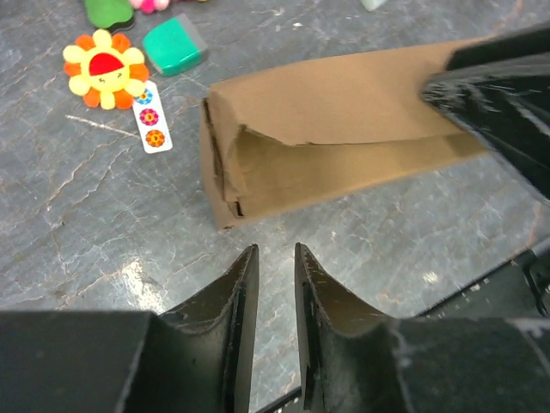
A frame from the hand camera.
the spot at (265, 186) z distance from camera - 16 centimetres
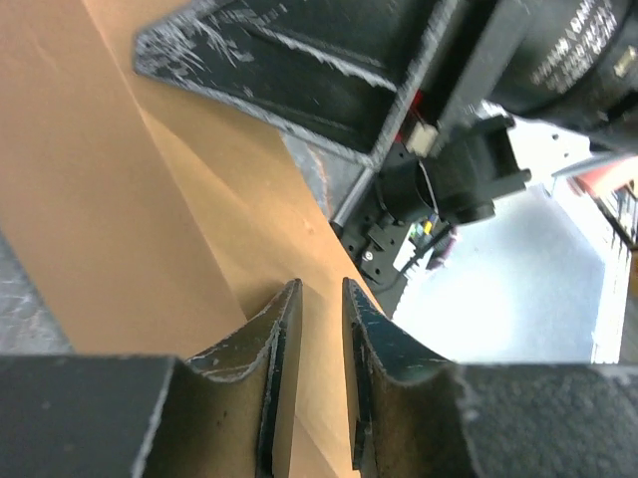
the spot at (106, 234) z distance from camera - 16 centimetres
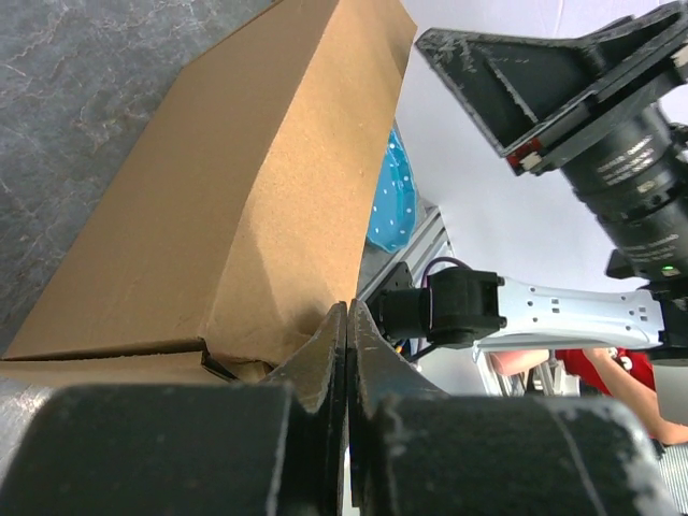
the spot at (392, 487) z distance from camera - 3 centimetres
